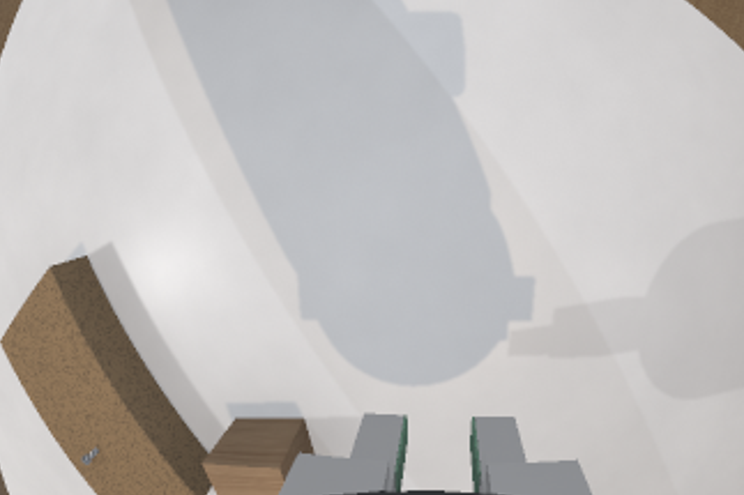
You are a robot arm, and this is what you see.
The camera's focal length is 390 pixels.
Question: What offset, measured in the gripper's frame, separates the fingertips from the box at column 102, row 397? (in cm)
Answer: left by 15.9, then down by 1.5, then forward by 1.5

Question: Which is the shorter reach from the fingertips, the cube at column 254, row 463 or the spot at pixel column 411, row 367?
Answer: spot at pixel column 411, row 367

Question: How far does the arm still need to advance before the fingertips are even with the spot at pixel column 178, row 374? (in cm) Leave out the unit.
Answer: 4.5

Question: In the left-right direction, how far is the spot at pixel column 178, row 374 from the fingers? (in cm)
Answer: left by 12.8

